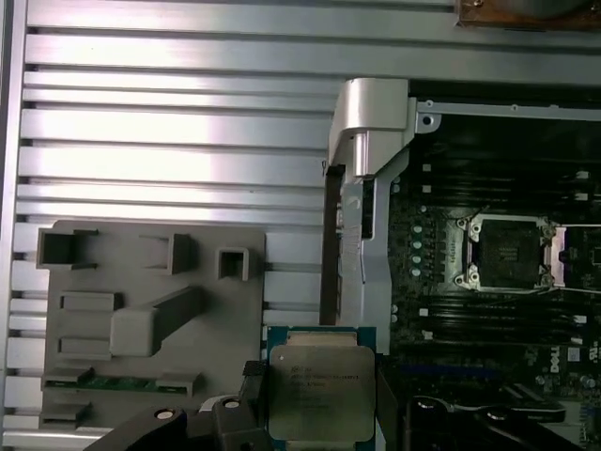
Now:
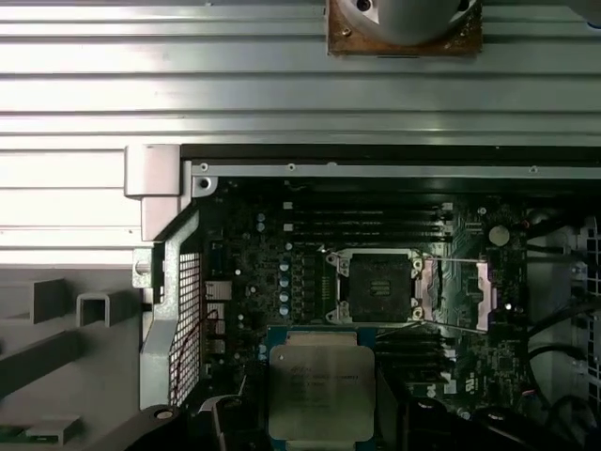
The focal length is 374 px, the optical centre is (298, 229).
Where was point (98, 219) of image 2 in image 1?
[223, 177]
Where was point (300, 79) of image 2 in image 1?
[428, 48]
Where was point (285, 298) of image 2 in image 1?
[418, 259]
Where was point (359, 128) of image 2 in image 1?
hidden
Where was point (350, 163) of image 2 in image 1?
[571, 106]
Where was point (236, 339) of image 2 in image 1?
hidden
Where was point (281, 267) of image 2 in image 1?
[415, 229]
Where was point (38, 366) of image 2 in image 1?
[182, 315]
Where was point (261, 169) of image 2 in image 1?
[485, 108]
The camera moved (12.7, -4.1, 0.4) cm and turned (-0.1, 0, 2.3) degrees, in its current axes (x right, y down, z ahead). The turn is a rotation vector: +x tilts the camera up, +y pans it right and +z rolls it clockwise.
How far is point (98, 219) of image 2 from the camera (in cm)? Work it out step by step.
Same point in image 1: (223, 177)
Lens distortion: small
Corrected for the turn = (223, 177) rotated by (0.1, 0, -2.3) degrees = (221, 179)
Disparity in x = 221 - 98 = 123 px
Pixels from centre = 221 - 298 = -77 px
Depth = (focal length * move right - pixels from centre * move ahead) / disparity = (374 * 12.7 - (-77) * 0.4) / 123 = (4749.8 - (-30.8)) / 123 = 4780.6 / 123 = 38.9 cm
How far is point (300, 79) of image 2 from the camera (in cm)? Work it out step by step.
Same point in image 1: (428, 48)
Lens distortion: small
Corrected for the turn = (428, 48) rotated by (0.1, 0, -2.3) degrees = (421, 42)
Disparity in x = 421 - 300 = 121 px
Pixels from centre = 421 - 298 = 123 px
Depth = (focal length * move right - pixels from centre * move ahead) / disparity = (374 * 12.7 - 123 * 0.4) / 121 = (4749.8 - 49.2) / 121 = 4700.6 / 121 = 38.8 cm
